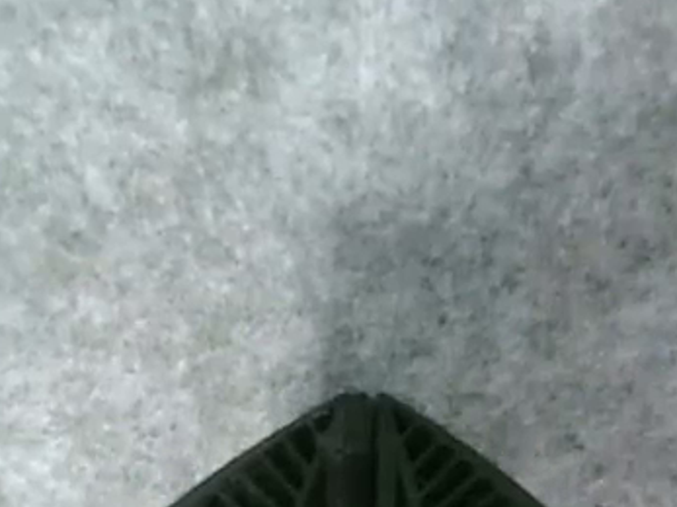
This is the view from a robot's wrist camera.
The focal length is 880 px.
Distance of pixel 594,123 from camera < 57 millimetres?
No
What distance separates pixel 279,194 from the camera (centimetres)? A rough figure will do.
12 centimetres
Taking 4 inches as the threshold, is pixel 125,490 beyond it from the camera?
Yes
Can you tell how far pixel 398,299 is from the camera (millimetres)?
121 millimetres
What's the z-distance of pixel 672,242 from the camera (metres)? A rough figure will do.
0.11 metres
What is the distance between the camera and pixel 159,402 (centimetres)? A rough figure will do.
13 centimetres
